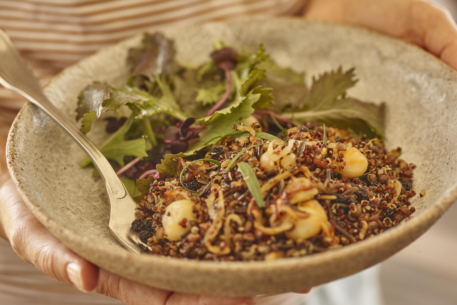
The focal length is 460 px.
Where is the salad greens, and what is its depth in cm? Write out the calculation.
Location: (195, 99)
Edges: (78, 117), (382, 106)
Size in pixels = √((382 − 78)² + (117 − 106)²) = 304 px
Actual size ≈ 17.0 cm
Distance = focal length × actual size ÷ size in pixels = 460 × 17.0 ÷ 304 = 25.7 cm
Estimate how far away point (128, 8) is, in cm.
31.4
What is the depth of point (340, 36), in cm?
29.7
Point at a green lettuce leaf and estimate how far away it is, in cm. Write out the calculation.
Location: (126, 97)
Edges: (78, 101), (177, 104)
Size in pixels = √((177 − 78)² + (104 − 101)²) = 99 px
Actual size ≈ 5.2 cm
Distance = focal length × actual size ÷ size in pixels = 460 × 5.2 ÷ 99 = 24.2 cm
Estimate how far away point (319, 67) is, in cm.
30.9
